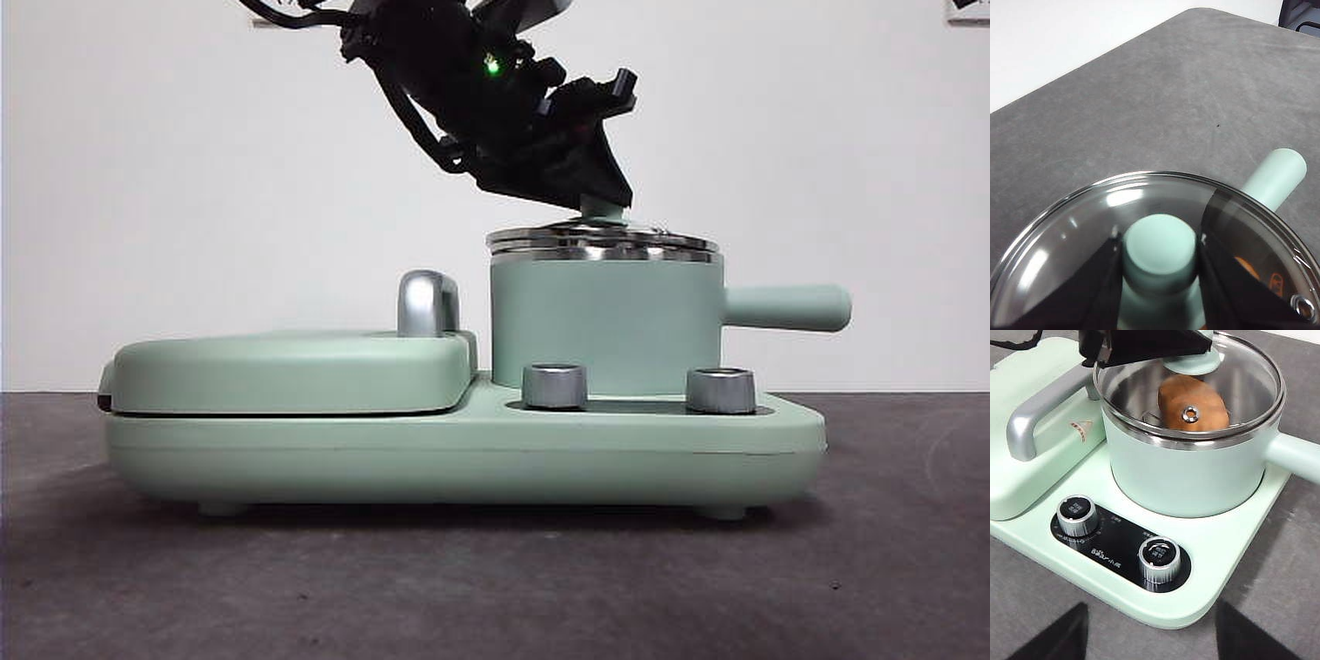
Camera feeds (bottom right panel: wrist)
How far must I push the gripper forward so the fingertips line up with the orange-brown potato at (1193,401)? Looks like 235 millimeters.
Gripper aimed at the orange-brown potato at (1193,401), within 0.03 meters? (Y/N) N
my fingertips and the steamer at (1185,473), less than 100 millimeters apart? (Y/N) N
